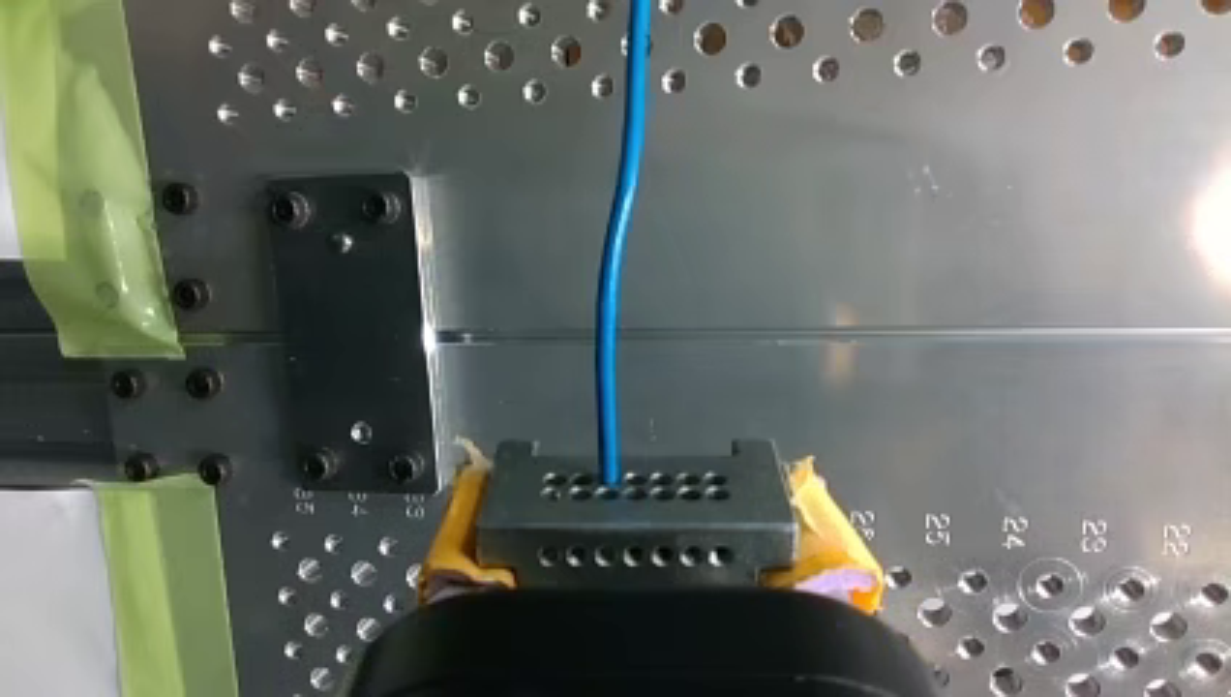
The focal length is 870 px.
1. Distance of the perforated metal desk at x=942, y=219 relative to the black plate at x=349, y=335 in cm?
The real-world distance between the black plate at x=349, y=335 and the perforated metal desk at x=942, y=219 is approximately 17.6 centimeters.
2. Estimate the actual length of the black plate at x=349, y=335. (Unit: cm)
Along its longest axis, the black plate at x=349, y=335 measures 9.9 centimeters.
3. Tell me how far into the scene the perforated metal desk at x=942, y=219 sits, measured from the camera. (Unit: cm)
From the lens, the perforated metal desk at x=942, y=219 is about 22.9 centimeters away.
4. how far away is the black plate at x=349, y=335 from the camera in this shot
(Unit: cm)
In this image, the depth of the black plate at x=349, y=335 is roughly 27.2 centimeters.
